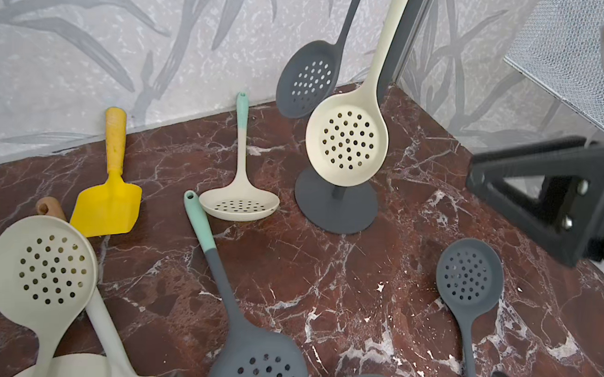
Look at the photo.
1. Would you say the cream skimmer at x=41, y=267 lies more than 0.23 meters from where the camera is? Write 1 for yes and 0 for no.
1
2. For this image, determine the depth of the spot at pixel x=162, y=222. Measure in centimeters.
42.9 centimeters from the camera.
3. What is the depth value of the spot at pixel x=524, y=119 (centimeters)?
Approximately 61.0 centimeters.
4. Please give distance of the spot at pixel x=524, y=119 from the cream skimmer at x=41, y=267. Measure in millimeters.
My estimate is 800 millimeters.
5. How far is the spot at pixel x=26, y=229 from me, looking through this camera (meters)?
It's 0.339 meters away.
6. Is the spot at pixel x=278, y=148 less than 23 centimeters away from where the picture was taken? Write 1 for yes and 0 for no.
0
